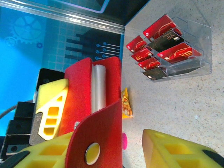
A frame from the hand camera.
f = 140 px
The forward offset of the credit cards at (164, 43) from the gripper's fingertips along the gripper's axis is 25.9 centimetres.
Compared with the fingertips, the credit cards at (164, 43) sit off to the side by 11.8 centimetres to the right.
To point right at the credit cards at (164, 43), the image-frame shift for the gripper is up.
